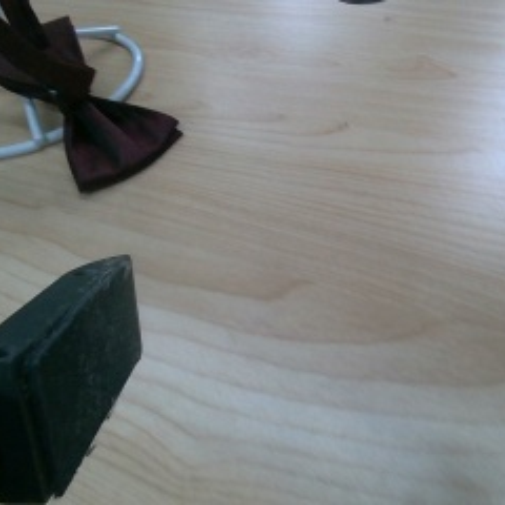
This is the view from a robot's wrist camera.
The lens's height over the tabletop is 5.8 inches.
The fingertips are 2.1 inches off the tabletop.
